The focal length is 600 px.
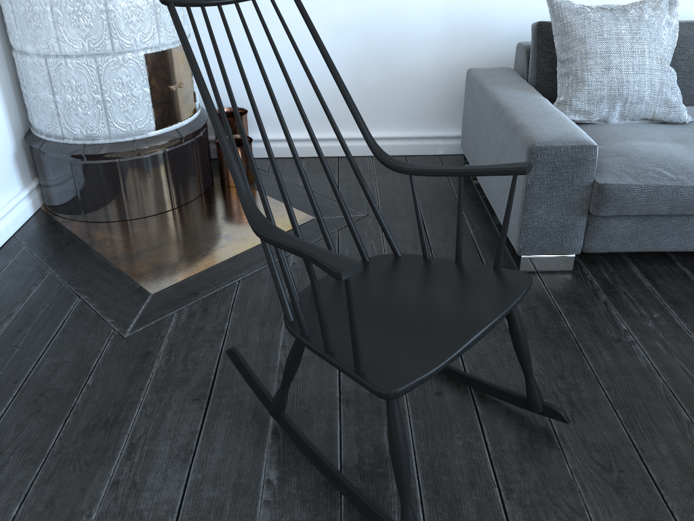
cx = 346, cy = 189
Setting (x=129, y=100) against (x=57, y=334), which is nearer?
(x=57, y=334)

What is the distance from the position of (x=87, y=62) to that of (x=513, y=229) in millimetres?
1659

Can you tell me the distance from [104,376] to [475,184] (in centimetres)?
176

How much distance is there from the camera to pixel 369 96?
298cm

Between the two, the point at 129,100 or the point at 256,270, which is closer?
the point at 256,270

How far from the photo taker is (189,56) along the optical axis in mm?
1270

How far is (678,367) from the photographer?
1.65 m

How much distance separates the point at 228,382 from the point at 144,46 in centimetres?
134

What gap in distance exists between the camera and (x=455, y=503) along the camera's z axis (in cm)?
128

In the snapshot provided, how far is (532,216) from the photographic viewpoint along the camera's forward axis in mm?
1969

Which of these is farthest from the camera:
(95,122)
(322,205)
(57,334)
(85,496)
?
(322,205)

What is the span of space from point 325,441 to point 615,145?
1.42 meters

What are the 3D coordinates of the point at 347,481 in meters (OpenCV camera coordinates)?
(0.00, 0.63, 1.28)

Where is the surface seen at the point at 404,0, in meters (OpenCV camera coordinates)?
(0.27, -0.88, 2.79)

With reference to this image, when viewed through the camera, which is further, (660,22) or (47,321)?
(660,22)

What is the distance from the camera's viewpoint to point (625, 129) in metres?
2.25

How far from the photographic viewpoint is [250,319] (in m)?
1.86

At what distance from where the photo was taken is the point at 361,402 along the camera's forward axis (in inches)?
60.8

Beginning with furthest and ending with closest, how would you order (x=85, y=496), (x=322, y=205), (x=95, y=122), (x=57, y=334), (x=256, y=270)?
1. (x=322, y=205)
2. (x=95, y=122)
3. (x=256, y=270)
4. (x=57, y=334)
5. (x=85, y=496)

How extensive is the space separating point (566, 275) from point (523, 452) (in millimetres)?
824

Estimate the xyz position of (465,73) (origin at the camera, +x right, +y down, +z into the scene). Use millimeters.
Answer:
(583, -569, 2940)

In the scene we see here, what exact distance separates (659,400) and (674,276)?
2.15ft

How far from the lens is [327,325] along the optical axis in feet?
3.78
